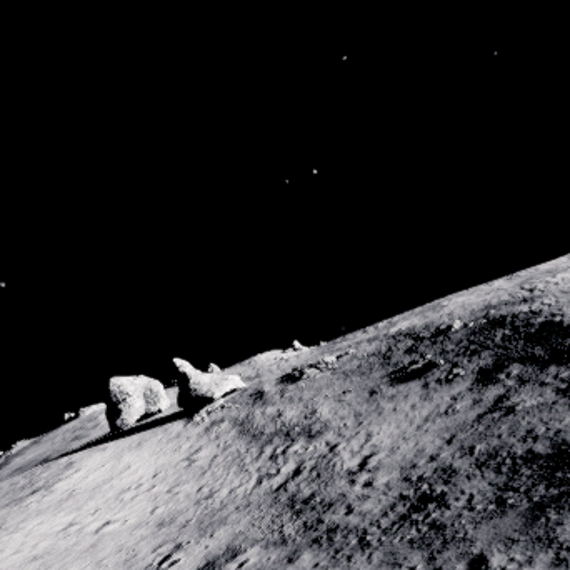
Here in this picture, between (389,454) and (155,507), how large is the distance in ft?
46.0

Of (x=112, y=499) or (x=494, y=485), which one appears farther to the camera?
(x=112, y=499)

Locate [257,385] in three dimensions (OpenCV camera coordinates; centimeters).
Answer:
(-305, 1071, 5398)

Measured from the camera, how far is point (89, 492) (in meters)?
35.5

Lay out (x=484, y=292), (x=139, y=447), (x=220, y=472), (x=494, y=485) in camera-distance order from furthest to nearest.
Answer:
(x=484, y=292)
(x=139, y=447)
(x=220, y=472)
(x=494, y=485)

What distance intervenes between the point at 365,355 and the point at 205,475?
68.0 feet

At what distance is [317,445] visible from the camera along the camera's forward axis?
102 ft

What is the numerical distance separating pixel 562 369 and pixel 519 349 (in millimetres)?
7474

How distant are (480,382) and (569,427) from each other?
13.2m

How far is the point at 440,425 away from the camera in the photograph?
25.0 metres

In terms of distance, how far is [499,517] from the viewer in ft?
37.5

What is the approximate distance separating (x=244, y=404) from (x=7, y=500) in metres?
21.8

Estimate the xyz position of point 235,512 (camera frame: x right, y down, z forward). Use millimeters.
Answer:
(-2322, 10646, 23476)

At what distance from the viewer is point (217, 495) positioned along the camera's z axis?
91.4 feet

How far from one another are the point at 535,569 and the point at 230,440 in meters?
32.7

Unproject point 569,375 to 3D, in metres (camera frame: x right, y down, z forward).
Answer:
(11.56, 4.02, 23.56)

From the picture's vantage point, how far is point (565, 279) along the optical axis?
44.8 meters

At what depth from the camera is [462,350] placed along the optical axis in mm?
37786

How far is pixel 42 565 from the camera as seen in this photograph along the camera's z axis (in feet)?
74.5

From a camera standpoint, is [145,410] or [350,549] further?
[145,410]

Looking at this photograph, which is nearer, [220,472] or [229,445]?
[220,472]

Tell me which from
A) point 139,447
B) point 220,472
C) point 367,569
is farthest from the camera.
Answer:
point 139,447

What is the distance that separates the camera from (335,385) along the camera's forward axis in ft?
142
